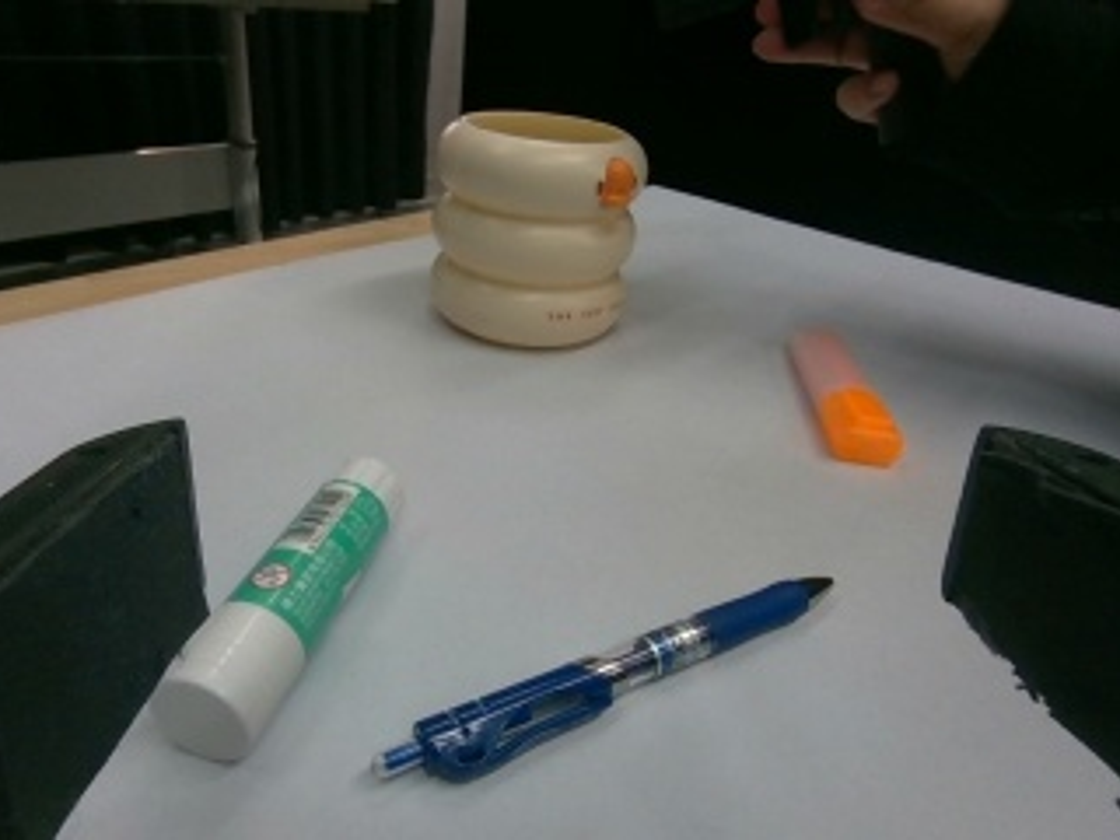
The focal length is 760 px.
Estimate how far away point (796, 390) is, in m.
0.366
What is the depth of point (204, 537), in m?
0.240
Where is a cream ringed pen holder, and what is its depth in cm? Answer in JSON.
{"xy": [540, 169], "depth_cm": 33.1}
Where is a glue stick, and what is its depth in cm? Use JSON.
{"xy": [229, 677], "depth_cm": 16.7}
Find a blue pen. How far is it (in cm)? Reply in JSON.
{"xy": [488, 729], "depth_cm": 17.8}
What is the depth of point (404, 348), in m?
0.371
